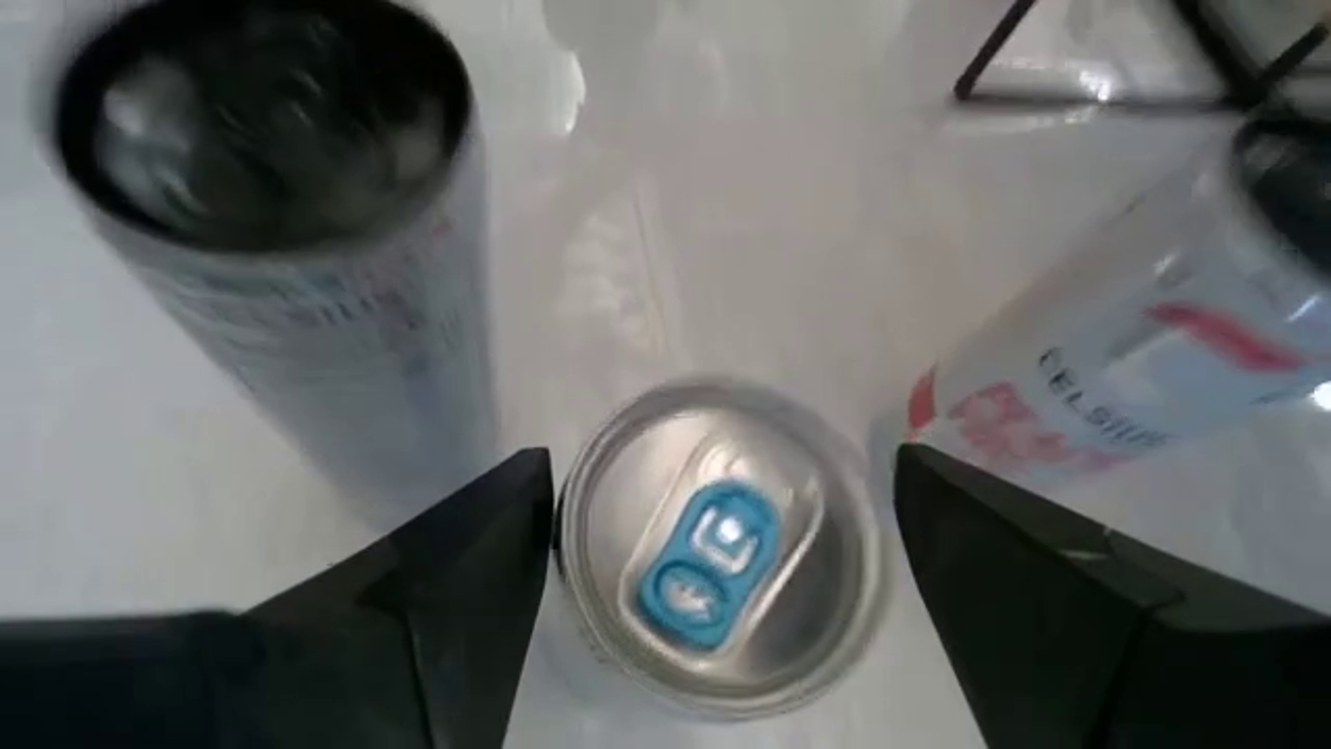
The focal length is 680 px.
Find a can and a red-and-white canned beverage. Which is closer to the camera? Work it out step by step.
Can: at (718, 537), depth ≈ 9.4 cm
Red-and-white canned beverage: at (1167, 333), depth ≈ 14.6 cm
Depths: 9.4 < 14.6
Closer to the camera: can
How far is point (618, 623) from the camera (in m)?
0.091
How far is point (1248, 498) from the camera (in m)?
0.285
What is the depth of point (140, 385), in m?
0.222
